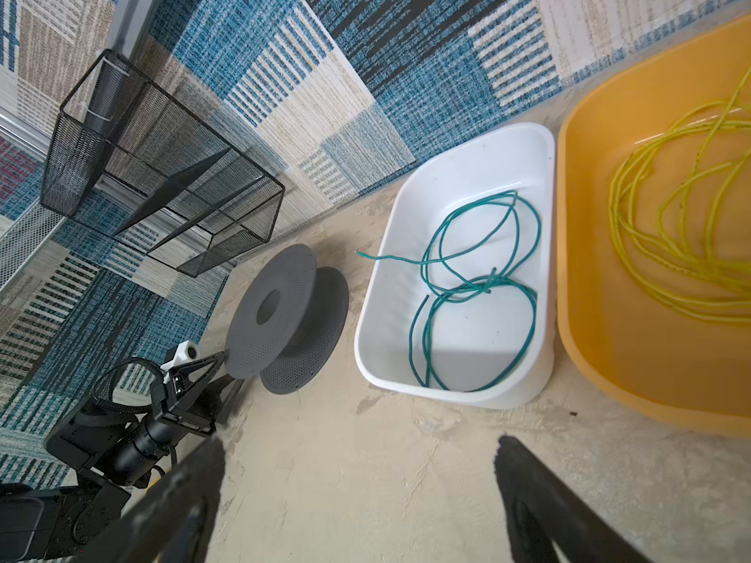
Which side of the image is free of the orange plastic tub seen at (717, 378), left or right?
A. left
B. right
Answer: A
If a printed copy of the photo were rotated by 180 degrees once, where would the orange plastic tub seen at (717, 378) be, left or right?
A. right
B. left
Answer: B
